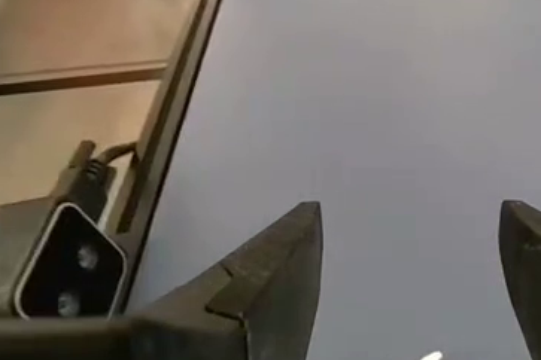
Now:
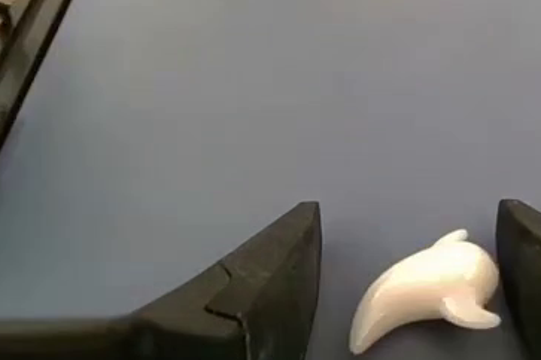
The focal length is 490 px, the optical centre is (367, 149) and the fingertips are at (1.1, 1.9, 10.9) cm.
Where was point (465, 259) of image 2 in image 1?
out of view
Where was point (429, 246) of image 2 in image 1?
out of view
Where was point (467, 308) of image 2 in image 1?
out of view
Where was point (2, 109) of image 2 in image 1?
[140, 233]
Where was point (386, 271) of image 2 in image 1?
out of view
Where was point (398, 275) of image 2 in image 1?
out of view
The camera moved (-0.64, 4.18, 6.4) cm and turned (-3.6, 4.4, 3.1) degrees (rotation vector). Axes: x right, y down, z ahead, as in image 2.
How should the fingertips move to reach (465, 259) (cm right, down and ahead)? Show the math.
Same point in image 1: out of view, so can't triangulate
Depth by eye: about 9.8 cm
Right of the camera = (x - centre x) * depth / focal length = (465 - 367) * 9.8 / 490 = 2.0 cm
Down from the camera = (y - centre y) * depth / focal length = (259 - 149) * 9.8 / 490 = 2.2 cm
From the fingertips = (right, down, depth) - fingertips = (2.0, 2.2, 9.8) - (1.1, 1.9, 10.9) = (0.9, 0.3, -1.1) cm
Is that point where the fingertips would close? yes
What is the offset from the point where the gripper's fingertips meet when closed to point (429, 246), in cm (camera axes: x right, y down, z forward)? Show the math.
Same point in image 1: out of view, so can't triangulate
Depth by eye: about 11.3 cm
Right of the camera = (x - centre x) * depth / focal length = (429 - 367) * 11.3 / 490 = 1.4 cm
Down from the camera = (y - centre y) * depth / focal length = (246 - 149) * 11.3 / 490 = 2.2 cm
From the fingertips = (right, down, depth) - fingertips = (1.4, 2.2, 11.3) - (1.1, 1.9, 10.9) = (0.3, 0.3, 0.4) cm
Is that point where the fingertips would close? yes
